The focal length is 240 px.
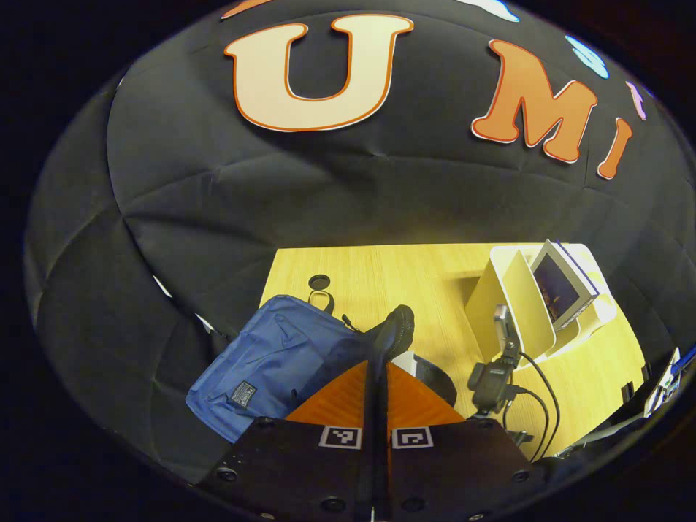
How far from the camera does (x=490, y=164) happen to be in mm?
409

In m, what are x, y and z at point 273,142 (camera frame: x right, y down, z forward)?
(-0.154, -0.266, 0.395)

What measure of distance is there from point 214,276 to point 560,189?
1.058m

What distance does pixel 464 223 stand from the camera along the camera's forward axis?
1.902 ft

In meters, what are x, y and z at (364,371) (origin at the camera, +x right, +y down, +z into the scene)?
(0.008, 0.071, 0.118)

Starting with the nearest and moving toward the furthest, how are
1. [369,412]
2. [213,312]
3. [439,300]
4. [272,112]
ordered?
[369,412] < [272,112] < [439,300] < [213,312]

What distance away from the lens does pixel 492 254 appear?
0.395m

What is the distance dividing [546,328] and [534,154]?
43.9 cm

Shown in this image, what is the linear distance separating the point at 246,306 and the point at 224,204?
1.401ft

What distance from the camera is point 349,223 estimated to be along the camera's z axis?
0.598 meters

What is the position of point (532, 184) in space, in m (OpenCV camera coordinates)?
(0.468, -0.232, 0.432)

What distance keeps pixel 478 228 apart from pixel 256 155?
0.608 metres

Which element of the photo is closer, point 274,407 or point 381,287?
point 274,407

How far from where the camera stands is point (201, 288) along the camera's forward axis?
2.062 feet

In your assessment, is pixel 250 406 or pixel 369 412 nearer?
pixel 369 412

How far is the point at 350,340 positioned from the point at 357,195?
35.4 cm

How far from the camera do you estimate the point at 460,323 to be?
1.580 ft

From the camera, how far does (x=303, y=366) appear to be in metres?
0.336

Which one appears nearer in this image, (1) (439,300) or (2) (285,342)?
(2) (285,342)

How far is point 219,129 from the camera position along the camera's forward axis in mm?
340

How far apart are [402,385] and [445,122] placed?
0.469 meters

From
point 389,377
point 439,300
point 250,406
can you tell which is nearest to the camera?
point 389,377

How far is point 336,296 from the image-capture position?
1.851 feet
